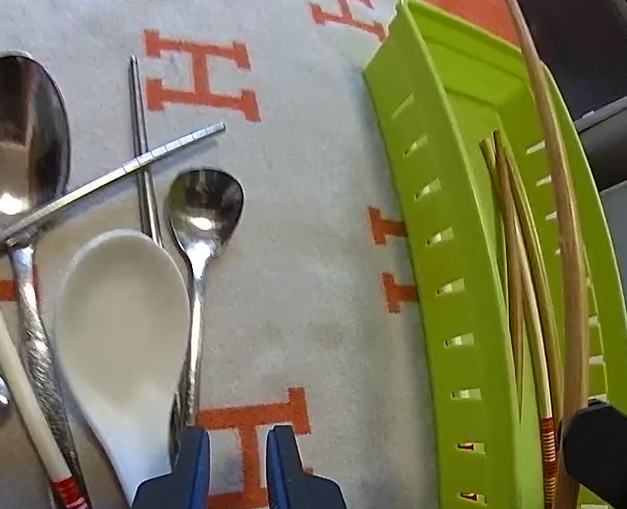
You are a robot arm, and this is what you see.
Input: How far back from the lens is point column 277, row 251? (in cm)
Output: around 17.0 centimetres
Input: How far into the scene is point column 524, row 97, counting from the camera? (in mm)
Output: around 255 millimetres
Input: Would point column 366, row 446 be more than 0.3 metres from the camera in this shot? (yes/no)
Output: no
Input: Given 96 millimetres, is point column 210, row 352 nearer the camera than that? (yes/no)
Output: no
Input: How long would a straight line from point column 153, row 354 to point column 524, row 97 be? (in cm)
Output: around 25.4 centimetres
